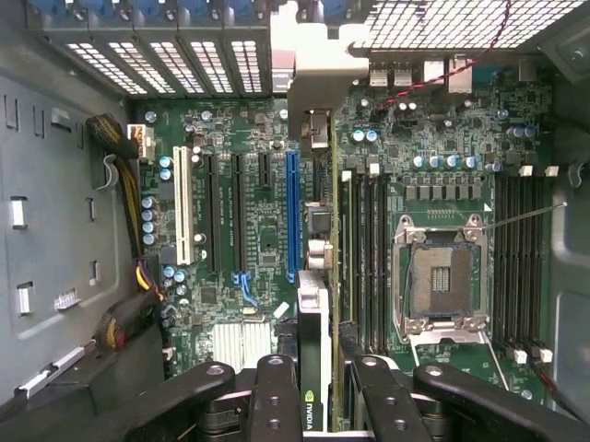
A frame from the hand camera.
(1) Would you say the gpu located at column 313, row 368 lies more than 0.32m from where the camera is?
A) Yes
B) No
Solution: B)
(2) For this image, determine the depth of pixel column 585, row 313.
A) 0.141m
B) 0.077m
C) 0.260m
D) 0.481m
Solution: C)
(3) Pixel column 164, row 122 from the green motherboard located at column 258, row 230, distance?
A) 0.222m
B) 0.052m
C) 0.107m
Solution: C)
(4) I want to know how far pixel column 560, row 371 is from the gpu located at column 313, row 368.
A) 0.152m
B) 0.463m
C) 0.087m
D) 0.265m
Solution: D)
